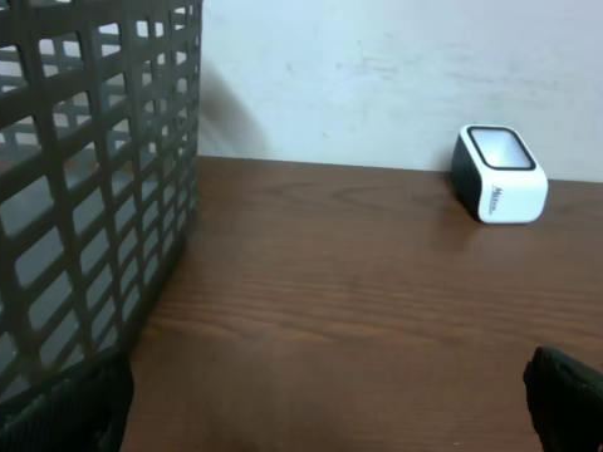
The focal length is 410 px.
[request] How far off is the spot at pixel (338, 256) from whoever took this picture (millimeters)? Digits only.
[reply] 422
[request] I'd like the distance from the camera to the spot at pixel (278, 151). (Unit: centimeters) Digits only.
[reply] 60.8
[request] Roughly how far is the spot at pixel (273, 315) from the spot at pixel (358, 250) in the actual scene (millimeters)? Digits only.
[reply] 132
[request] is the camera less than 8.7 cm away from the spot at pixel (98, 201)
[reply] no
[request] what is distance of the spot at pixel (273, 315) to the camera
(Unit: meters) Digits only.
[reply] 0.348
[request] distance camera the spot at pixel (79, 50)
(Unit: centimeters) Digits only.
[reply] 17.1
